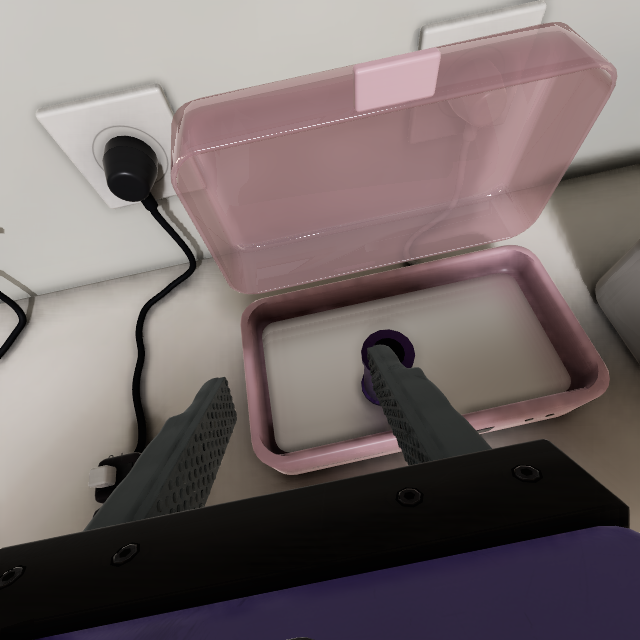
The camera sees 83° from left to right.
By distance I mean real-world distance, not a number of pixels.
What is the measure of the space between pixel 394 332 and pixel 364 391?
0.208ft

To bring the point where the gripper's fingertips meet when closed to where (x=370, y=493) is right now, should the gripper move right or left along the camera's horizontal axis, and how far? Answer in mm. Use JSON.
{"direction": "right", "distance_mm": 19}

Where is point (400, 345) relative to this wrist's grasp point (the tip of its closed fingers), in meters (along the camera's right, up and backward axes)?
(0.059, 0.017, -0.038)

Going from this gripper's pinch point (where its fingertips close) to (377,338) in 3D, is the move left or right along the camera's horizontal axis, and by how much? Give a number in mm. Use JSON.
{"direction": "right", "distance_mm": 45}

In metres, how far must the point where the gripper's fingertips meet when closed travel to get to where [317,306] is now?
0.13

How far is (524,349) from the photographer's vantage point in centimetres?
27.3

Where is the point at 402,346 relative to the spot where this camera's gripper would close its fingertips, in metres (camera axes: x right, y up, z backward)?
(0.059, 0.016, -0.036)

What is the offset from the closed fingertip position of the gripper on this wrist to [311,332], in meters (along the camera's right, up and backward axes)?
(0.003, 0.022, -0.115)

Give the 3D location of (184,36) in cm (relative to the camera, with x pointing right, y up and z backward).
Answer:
(-8.3, 17.3, -22.1)

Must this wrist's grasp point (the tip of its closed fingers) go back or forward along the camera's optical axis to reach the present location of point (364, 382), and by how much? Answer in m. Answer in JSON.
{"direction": "forward", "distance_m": 0.078}

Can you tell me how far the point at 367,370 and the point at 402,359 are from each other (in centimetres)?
2.6

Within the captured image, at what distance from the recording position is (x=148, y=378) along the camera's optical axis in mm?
327

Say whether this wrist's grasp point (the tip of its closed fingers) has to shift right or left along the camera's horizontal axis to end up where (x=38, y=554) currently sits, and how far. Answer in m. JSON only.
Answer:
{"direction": "left", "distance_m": 0.043}

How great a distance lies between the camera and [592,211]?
366 mm

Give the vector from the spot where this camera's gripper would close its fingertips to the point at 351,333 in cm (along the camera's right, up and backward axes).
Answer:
(3.5, 2.1, -11.1)

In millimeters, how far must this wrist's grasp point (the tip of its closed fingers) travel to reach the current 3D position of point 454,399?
134

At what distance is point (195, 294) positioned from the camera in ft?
1.20

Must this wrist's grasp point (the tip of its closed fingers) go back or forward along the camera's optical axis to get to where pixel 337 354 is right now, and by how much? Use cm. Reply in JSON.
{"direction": "forward", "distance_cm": 10.3}

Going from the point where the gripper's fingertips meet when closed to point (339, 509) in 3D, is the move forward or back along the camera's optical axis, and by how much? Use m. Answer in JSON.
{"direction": "back", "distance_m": 0.119}

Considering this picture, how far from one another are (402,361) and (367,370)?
0.070ft
